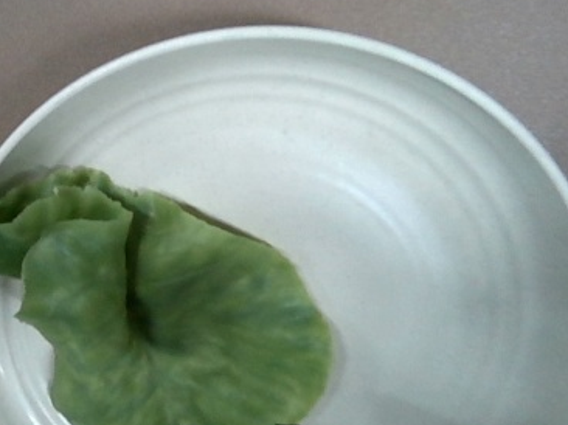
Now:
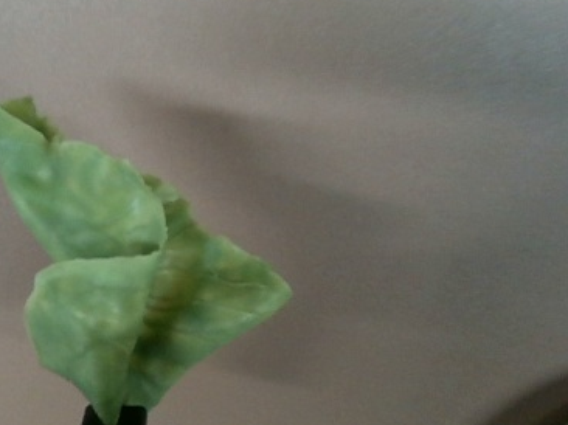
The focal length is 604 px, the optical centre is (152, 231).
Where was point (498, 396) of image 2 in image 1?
[47, 38]
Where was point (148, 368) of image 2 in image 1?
moved
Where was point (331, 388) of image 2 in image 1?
out of view
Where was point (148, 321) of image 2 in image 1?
moved
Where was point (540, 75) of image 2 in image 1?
out of view
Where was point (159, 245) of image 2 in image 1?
moved
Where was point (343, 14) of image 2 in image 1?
out of view
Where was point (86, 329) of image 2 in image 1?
moved
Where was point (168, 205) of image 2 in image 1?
moved
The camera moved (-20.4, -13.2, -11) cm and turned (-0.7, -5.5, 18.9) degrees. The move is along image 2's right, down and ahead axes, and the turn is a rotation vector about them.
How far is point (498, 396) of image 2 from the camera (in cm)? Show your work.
Match in image 1: (47, 38)
Lens distortion: small
With the camera's turn undone = (47, 38) rotated by (0.7, 5.5, -18.9) degrees = (48, 68)
Disparity in x = 48 - 498 = -450 px
Pixels from centre = 48 - 152 = -104 px
Depth = (focal length × move right - pixels from centre × move ahead) / disparity = (604 × (-20.4) - (-104) × (-11)) / (-450) = (-12321.6 - 1144) / (-450) = -13465.6 / (-450) = 29.9 cm
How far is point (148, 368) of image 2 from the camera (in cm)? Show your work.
Match in image 1: it moved, so can't triangulate
Depth ≈ 15.3 cm
